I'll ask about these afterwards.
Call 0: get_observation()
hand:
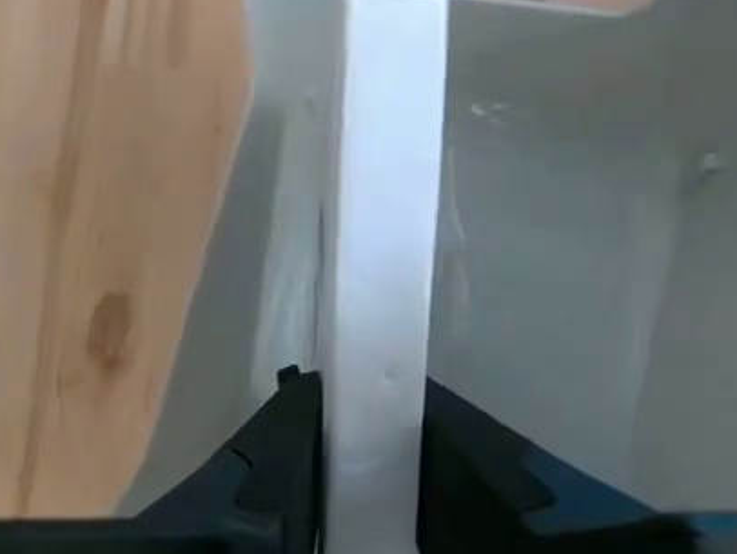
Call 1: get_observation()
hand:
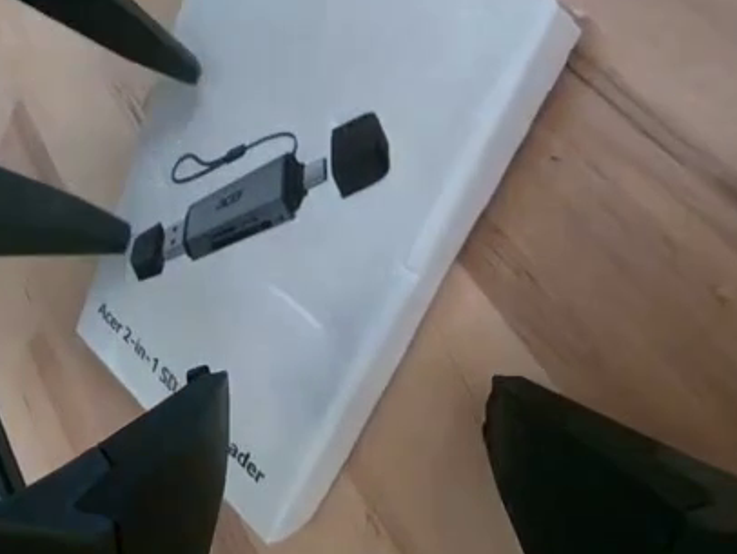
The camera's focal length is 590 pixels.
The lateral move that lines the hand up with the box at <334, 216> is 0.005 m left.
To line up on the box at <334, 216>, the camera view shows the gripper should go up.
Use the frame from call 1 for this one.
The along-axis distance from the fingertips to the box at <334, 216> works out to 0.020 m.
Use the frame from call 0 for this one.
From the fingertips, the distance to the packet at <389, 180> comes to 0.046 m.
